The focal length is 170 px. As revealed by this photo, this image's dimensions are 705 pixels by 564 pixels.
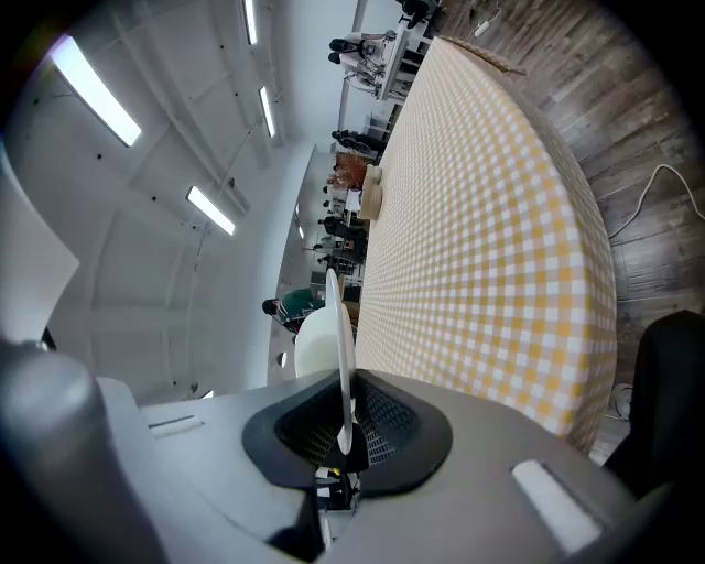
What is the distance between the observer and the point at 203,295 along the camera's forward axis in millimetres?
2940

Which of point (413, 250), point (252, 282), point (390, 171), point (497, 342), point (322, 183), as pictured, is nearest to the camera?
point (497, 342)

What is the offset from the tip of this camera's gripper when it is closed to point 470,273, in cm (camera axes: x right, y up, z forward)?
(15.0, 6.8, 7.0)

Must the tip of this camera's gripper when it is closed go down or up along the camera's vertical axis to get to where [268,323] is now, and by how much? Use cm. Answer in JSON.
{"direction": "down", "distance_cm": 79.3}

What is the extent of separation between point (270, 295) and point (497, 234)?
4044 mm

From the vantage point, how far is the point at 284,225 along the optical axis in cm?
386.8

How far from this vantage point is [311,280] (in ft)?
17.51

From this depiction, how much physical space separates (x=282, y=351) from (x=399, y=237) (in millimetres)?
5431

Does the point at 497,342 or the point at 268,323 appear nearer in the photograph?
the point at 497,342

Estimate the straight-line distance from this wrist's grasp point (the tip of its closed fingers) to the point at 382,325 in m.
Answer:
0.39

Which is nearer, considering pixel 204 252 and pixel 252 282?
pixel 204 252

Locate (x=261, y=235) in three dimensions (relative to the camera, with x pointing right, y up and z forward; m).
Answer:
(-2.261, 1.275, 3.745)

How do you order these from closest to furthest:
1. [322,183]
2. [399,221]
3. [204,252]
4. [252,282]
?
[399,221] < [204,252] < [252,282] < [322,183]

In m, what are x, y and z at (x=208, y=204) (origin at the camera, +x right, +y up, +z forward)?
(-2.035, 1.163, 1.778)

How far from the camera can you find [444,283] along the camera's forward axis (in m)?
0.23

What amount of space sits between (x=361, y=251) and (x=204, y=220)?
3.17 metres

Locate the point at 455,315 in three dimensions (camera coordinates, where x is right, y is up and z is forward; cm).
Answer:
(13.4, -3.8, 19.4)

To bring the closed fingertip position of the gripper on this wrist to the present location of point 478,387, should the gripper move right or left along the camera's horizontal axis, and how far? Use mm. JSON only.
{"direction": "right", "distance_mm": 138}

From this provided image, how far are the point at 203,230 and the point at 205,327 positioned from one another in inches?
84.97

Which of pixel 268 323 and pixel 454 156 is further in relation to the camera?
pixel 268 323

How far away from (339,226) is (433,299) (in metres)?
3.10

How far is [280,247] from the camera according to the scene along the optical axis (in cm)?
379.1

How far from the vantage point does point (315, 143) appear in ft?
13.60

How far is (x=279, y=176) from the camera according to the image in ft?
12.98

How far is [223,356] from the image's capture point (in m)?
3.18

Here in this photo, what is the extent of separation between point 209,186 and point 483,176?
13.195 feet

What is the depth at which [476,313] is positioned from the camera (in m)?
0.16
